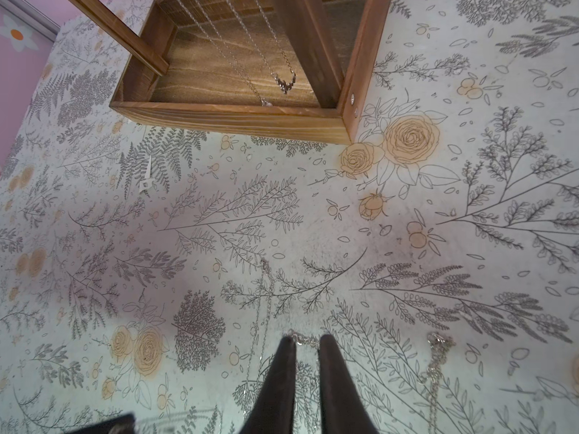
point (74, 266) or point (192, 208) nearer to camera Point (192, 208).
which one closer to camera, point (160, 218) or point (373, 211)? Point (373, 211).
Depth to point (239, 102), please. About 255 millimeters.
what is distance of point (459, 55) to the camera About 163 millimeters.
Point (373, 211) to point (239, 102), how far? About 178 millimeters.
Where along the depth axis is point (396, 303), counting from the camera? About 144 millimeters.
How far off is point (192, 208) from point (160, 218)? About 46 millimeters.
What distance is there between point (396, 303) and point (459, 55)? About 167 millimeters.
